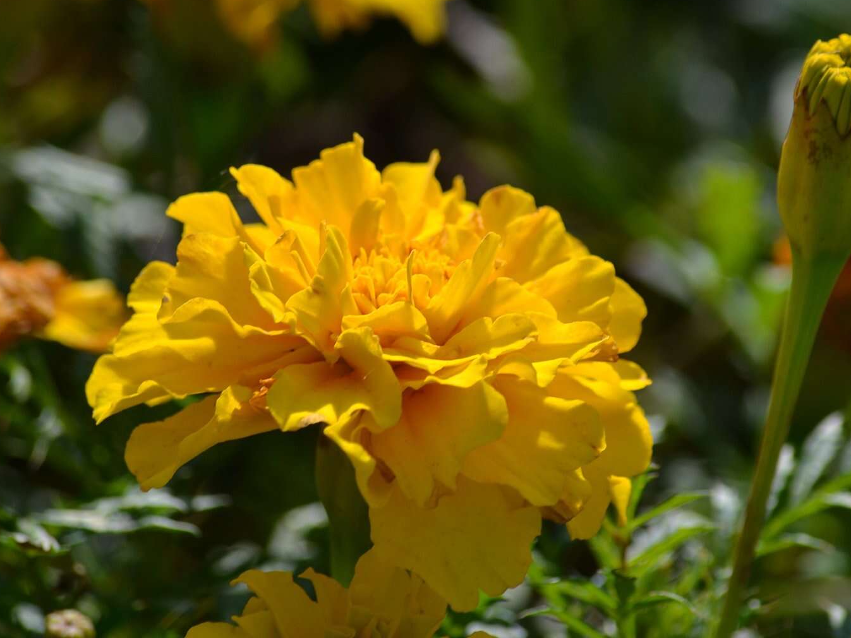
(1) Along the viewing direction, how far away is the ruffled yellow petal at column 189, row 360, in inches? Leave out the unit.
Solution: 7
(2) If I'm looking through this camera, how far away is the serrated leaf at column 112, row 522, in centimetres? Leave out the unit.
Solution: 20
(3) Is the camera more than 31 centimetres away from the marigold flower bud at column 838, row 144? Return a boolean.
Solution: False
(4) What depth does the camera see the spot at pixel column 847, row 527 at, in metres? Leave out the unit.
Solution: 0.27
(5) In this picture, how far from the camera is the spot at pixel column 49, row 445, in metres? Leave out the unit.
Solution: 0.22
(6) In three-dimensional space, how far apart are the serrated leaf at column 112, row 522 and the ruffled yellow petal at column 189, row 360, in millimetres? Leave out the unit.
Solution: 29
